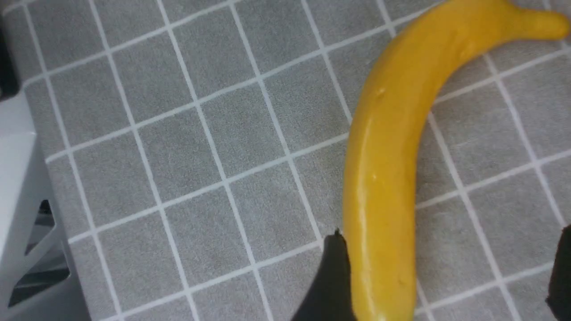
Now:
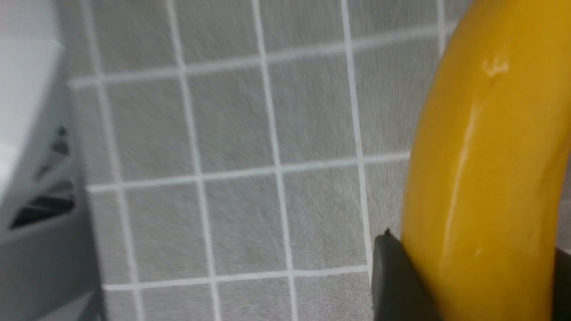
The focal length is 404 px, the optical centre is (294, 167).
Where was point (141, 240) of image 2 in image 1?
[120, 273]
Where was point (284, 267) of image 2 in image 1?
[248, 263]
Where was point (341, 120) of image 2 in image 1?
[266, 130]
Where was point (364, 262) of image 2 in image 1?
[313, 239]
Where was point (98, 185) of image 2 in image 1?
[76, 235]
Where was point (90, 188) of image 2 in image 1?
[70, 240]
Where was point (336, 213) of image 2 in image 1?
[280, 207]
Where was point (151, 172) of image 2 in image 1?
[118, 211]
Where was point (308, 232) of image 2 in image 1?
[261, 228]
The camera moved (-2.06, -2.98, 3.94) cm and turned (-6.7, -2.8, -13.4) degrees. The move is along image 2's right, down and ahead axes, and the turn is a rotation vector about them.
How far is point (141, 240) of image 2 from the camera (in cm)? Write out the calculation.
In image 1: (120, 273)
Lens distortion: small
With the camera's turn undone = (120, 273) rotated by (6.7, 2.8, 13.4) degrees = (132, 184)
Shift in y = 184 - 240 = -56 px
Pixels from centre = 184 - 167 = 17 px
Depth = (focal length × move down - pixels from centre × move ahead) / shift = (404 × (-2.98) - 17 × 3.94) / (-56) = (-1203.92 - 66.98) / (-56) = -1270.9 / (-56) = 22.7 cm
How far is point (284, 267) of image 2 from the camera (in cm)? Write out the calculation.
In image 1: (248, 263)
Lens distortion: small
With the camera's turn undone = (248, 263) rotated by (6.7, 2.8, 13.4) degrees = (253, 204)
Shift in y = 204 - 267 = -63 px
Pixels from centre = 204 - 167 = 37 px
Depth = (focal length × move down - pixels from centre × move ahead) / shift = (404 × (-2.98) - 37 × 3.94) / (-63) = (-1203.92 - 145.78) / (-63) = -1349.7 / (-63) = 21.4 cm
